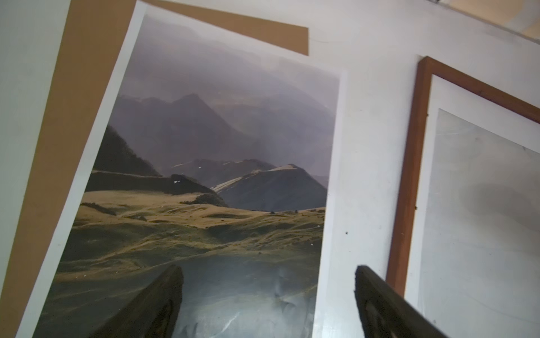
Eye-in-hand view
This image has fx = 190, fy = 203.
In this picture, how far from the camera is the brown backing board at pixel 73,87, in cm? Number only.
21.6
How far is pixel 189,155 from the brown backing board at pixel 73,87, in cm? Number only.
15.0
Depth reading at pixel 345,148, in cm? Number only.
26.1
